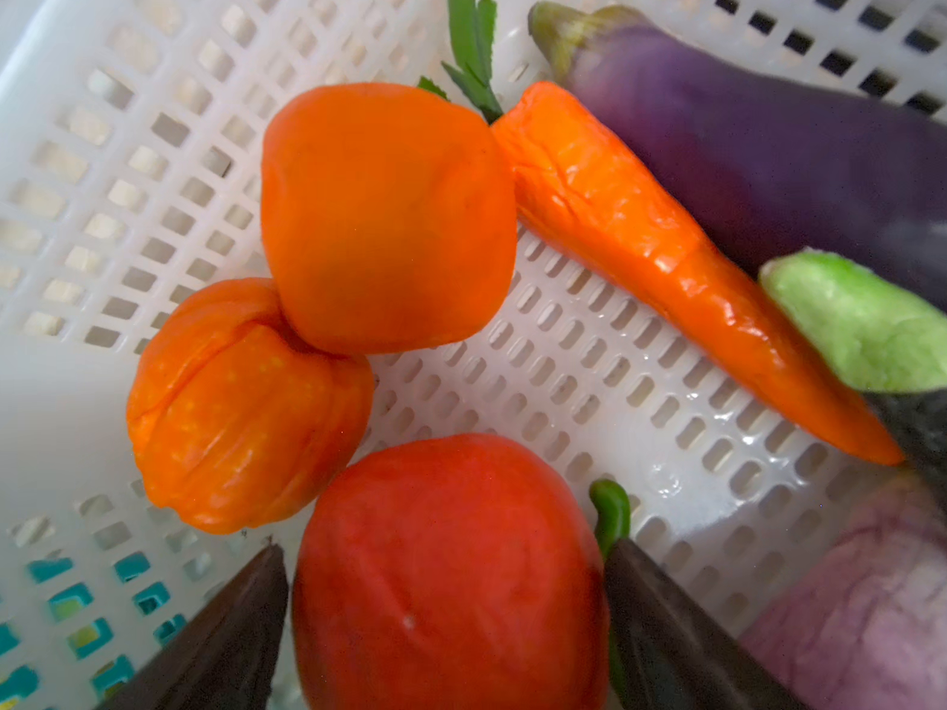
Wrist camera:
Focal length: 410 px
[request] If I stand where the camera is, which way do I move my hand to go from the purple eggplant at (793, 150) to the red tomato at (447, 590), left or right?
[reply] Left
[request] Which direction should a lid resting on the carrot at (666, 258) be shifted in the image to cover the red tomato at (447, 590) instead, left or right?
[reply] Left
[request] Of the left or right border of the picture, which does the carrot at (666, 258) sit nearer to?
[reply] Right
